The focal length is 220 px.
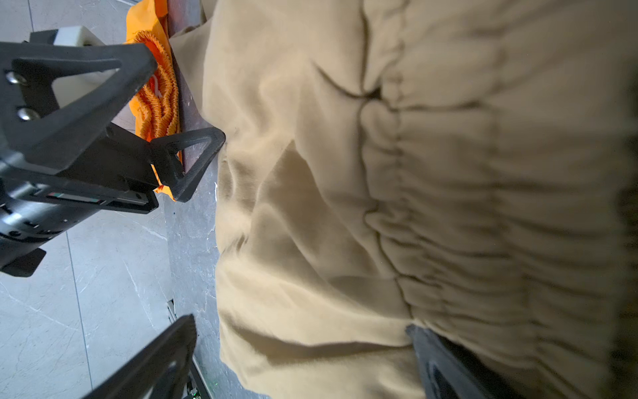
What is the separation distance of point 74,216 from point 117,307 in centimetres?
57.9

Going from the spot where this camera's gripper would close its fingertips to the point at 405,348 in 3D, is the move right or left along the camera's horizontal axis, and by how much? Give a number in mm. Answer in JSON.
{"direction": "right", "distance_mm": 44}

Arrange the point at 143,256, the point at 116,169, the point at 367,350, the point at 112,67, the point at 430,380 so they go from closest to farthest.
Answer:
the point at 430,380 → the point at 367,350 → the point at 112,67 → the point at 116,169 → the point at 143,256

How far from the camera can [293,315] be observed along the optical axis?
127 millimetres

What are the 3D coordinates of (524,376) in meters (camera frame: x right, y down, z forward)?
(0.061, 0.046, 0.063)

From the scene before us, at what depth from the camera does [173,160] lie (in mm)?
229

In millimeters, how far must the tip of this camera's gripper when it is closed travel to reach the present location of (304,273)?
22

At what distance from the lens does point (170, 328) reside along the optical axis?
82 millimetres

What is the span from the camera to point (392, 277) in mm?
85

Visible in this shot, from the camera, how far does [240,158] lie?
16.1 centimetres

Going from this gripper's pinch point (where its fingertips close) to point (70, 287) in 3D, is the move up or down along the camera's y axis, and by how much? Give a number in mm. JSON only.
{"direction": "down", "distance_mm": 135}

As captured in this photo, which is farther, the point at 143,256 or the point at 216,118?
the point at 143,256

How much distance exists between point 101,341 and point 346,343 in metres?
0.73

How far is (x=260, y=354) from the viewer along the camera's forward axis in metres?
0.15

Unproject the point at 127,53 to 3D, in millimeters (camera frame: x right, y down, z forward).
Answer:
(-99, -77, 125)

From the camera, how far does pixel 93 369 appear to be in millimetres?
549

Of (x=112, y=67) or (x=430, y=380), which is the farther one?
(x=112, y=67)

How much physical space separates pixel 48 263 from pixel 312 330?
66.7cm

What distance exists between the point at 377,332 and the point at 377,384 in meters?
0.03

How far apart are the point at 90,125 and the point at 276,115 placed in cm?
9.7

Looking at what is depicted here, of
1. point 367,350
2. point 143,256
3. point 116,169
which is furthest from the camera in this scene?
point 143,256

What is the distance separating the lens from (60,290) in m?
0.50

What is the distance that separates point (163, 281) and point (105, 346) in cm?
17.9

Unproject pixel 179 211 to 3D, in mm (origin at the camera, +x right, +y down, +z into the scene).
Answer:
(-234, 21, 418)

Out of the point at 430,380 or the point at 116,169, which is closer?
the point at 430,380

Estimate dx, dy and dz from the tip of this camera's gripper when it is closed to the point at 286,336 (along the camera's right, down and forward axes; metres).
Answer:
(-0.010, 0.028, 0.043)

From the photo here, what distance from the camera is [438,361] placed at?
0.08 metres
